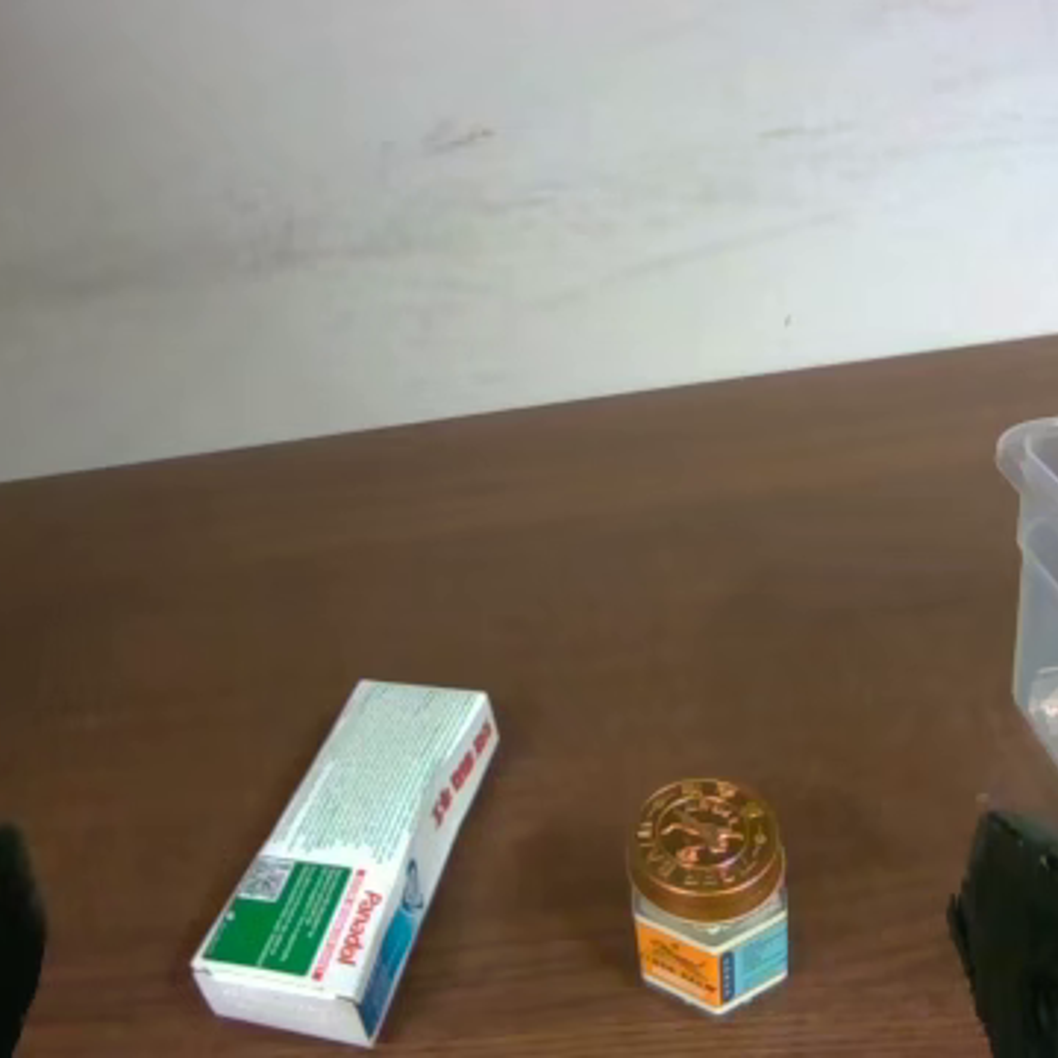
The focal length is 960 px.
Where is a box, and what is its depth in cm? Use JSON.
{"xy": [301, 959], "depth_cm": 25.1}
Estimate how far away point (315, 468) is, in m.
0.595
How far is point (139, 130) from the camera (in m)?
0.549
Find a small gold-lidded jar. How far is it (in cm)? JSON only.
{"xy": [703, 839], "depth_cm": 24.0}
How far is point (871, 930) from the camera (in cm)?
26.6
